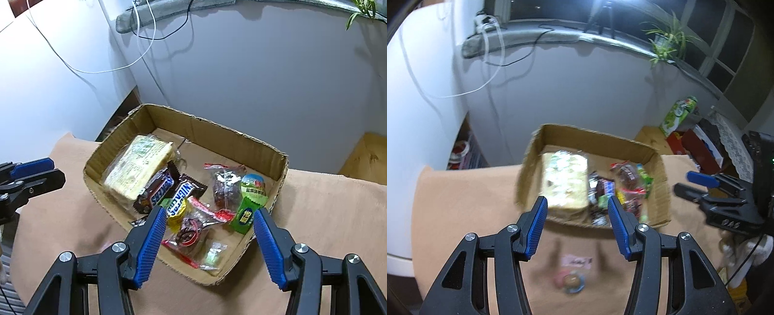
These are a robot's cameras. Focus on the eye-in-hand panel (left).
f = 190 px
Input: How long would a straight line from the green packet at pixel (250, 203) to the open cardboard box at pixel (225, 135) be?
A. 4 in
B. 2 in
Output: A.
Input: Which sits further from the lens, the big pale yellow pack at pixel (139, 165) or the green packet at pixel (250, 203)?
A. the green packet
B. the big pale yellow pack
Output: B.
Input: From the camera's point of view, which is nearer: point (265, 121) or the open cardboard box at pixel (225, 135)?
A. point (265, 121)
B. the open cardboard box at pixel (225, 135)
Output: B.
Input: Give the depth of the tabletop at pixel (330, 196) relative to the camera.
A. 36 in
B. 22 in
C. 14 in
D. 8 in
Output: D.
Input: what is distance of point (249, 38) to the camera
A. 8 in
B. 18 in
C. 4 in
Output: B.
Input: Give the range difference of point (127, 67) relative to point (139, 308).
A. 40 in
B. 84 in
C. 20 in
Output: C.
Input: If I'm looking through this camera, how far away is point (282, 206)?
A. 9 in
B. 18 in
C. 72 in
D. 36 in
Output: A.
Input: Which has the larger distance to the camera, point (314, 293) or point (156, 110)?
A. point (314, 293)
B. point (156, 110)
Output: B.
